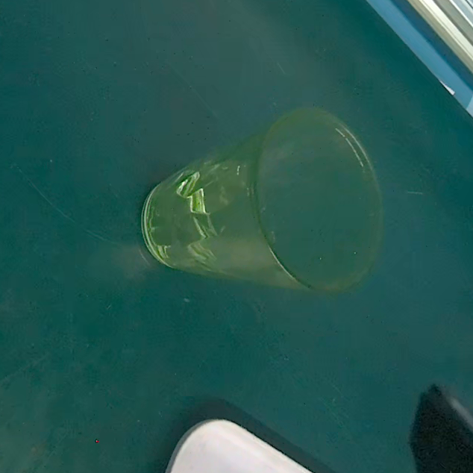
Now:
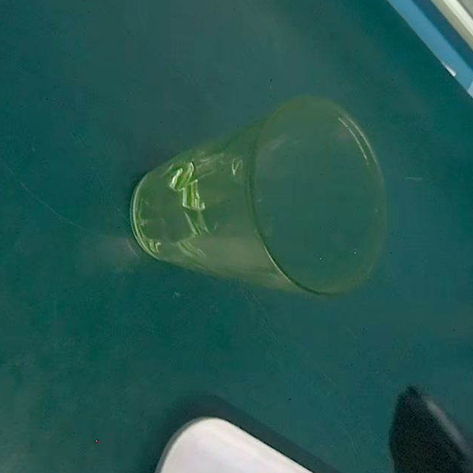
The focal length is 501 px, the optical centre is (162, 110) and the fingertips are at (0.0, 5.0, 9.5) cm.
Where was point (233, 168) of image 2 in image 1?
[238, 172]
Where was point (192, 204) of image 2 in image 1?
[200, 209]
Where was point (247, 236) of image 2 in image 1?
[252, 237]
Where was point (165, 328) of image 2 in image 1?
[175, 333]
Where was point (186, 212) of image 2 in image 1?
[194, 217]
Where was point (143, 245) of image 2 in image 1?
[153, 251]
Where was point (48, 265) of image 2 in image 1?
[64, 270]
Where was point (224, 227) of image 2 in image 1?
[231, 229]
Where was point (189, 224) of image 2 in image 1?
[198, 227]
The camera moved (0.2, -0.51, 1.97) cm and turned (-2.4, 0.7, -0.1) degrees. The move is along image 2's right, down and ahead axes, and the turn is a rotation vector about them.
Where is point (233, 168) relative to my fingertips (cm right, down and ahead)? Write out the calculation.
Same point in image 1: (238, 172)
Lens distortion: small
Corrected for the turn = (238, 172) rotated by (2.4, -0.7, 0.1) degrees = (231, 151)
Shift in y = 151 - 168 = -17 px
Pixels from centre = 151 - 110 = 41 px
Depth = (focal length × move down - pixels from centre × move ahead) / shift = (501 × (-0.51) - 41 × 1.97) / (-17) = (-255.51 - 80.77) / (-17) = -336.28 / (-17) = 19.8 cm
Right of the camera ≈ 2.8 cm
Down from the camera ≈ 2.1 cm
Offset = (right, down, depth) - fingertips = (2.8, 2.1, 19.8) - (0.0, 5.0, 9.5) = (2.8, -2.9, 10.3) cm
Is that point where the fingertips would close? no
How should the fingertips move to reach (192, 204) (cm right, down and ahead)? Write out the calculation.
Same point in image 1: (200, 209)
Lens distortion: small
Corrected for the turn = (200, 209) rotated by (2.4, -0.7, 0.1) degrees = (193, 187)
Shift in y = 187 - 204 = -17 px
Pixels from centre = 187 - 110 = 77 px
Depth = (focal length × move down - pixels from centre × move ahead) / shift = (501 × (-0.51) - 77 × 1.97) / (-17) = (-255.51 - 151.69) / (-17) = -407.2 / (-17) = 24.0 cm
Right of the camera ≈ 1.5 cm
Down from the camera ≈ 4.2 cm
Offset = (right, down, depth) - fingertips = (1.5, 4.2, 24.0) - (0.0, 5.0, 9.5) = (1.5, -0.8, 14.5) cm
Is that point where the fingertips would close? no
